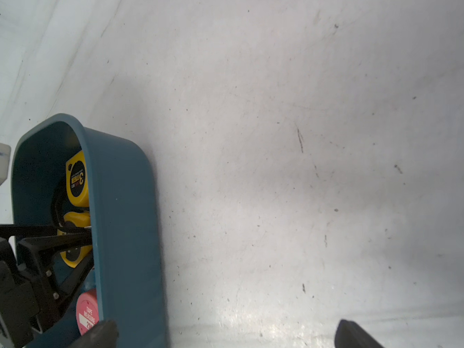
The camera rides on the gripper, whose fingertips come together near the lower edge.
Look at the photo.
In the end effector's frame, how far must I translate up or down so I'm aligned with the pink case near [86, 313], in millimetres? 123 mm down
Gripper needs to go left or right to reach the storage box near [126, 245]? Left
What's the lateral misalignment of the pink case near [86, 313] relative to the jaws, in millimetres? 151 mm left
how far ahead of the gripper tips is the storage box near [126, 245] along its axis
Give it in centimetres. ~7.7 cm
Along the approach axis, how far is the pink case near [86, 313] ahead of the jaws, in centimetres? ~10.9 cm
